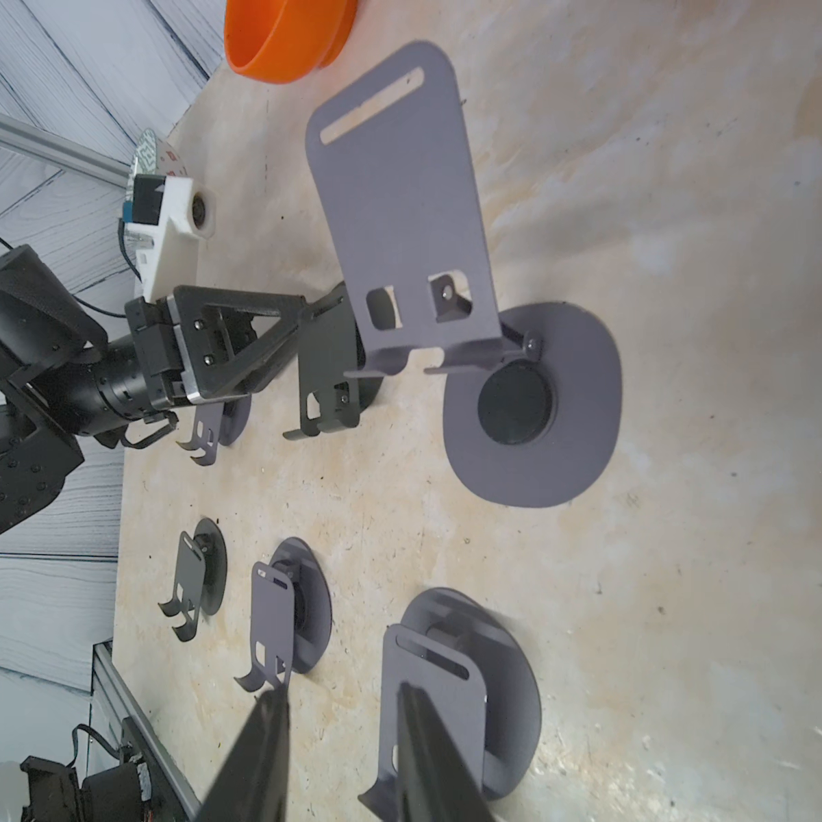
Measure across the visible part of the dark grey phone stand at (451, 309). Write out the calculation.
Real span ≈ 16.0 cm
Endpoints: (329, 100), (564, 500)
Span in the image = sqrt((564 - 329)^2 + (500 - 100)^2) = 464 px
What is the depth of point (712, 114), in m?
0.16
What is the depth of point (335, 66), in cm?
32.4
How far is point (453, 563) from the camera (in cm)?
22.7
